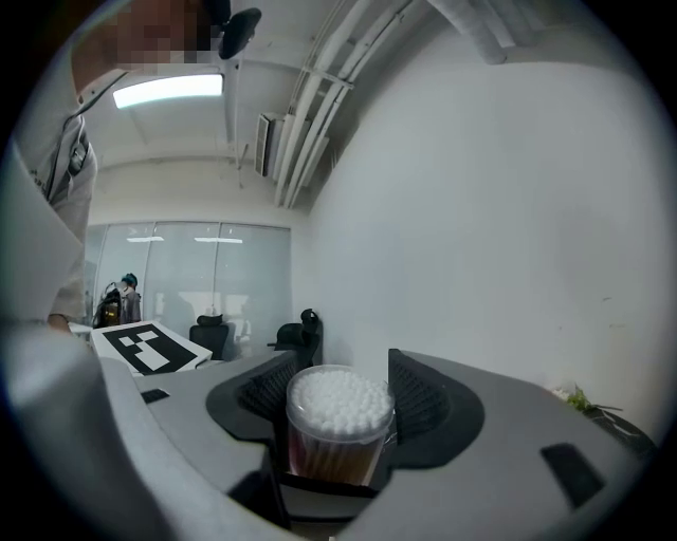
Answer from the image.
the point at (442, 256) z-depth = 0.6 m.
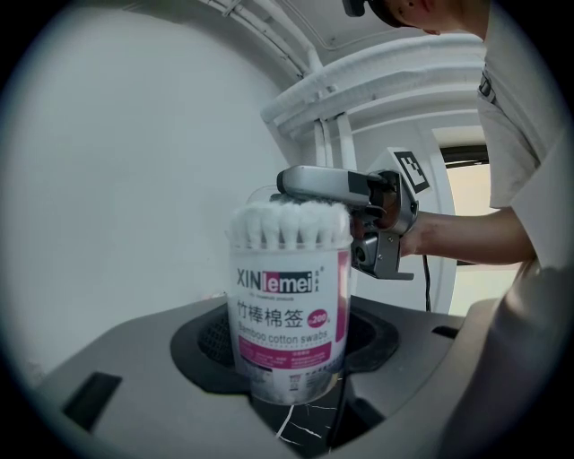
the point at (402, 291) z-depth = 0.7 m.
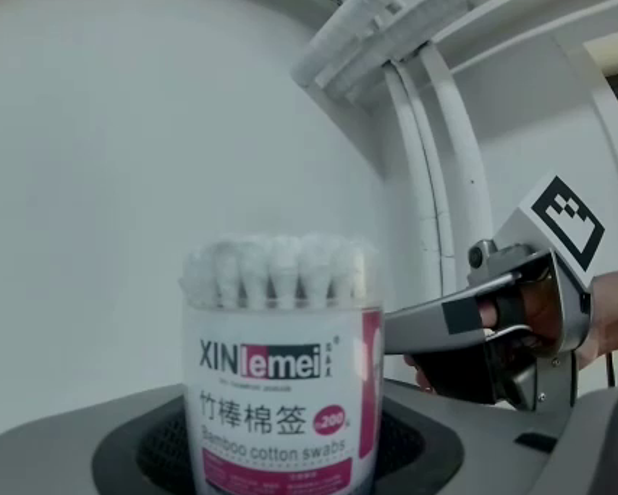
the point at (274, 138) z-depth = 0.9 m.
